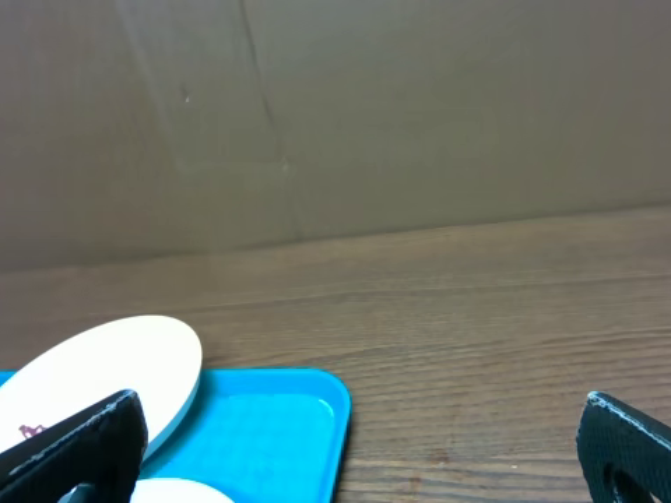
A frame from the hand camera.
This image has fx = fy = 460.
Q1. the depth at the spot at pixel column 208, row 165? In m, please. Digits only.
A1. 0.625

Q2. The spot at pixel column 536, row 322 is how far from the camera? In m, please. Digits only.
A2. 0.397

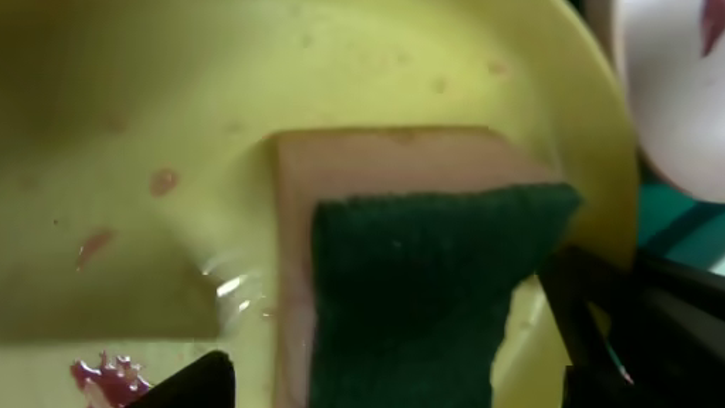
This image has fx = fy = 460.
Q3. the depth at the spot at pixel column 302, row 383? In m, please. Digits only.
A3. 0.085

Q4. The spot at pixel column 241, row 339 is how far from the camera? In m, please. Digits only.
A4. 0.109

